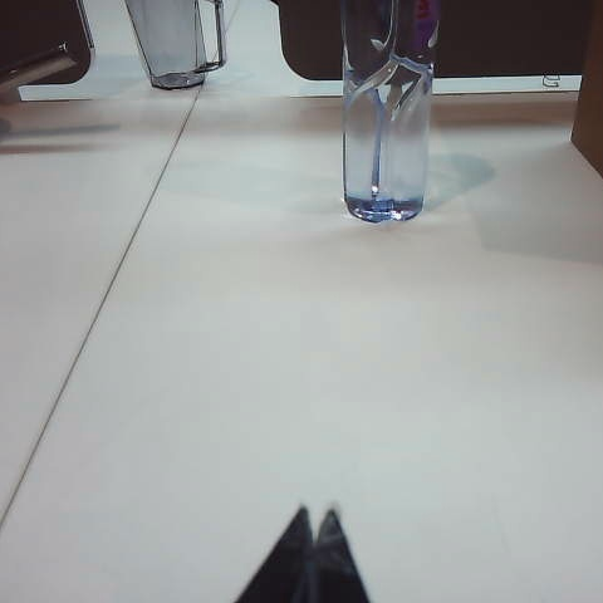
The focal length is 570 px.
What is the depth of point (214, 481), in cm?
24.8
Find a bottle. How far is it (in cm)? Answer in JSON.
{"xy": [390, 34], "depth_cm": 35.4}
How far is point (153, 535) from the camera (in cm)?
22.8
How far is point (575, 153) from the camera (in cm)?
53.7
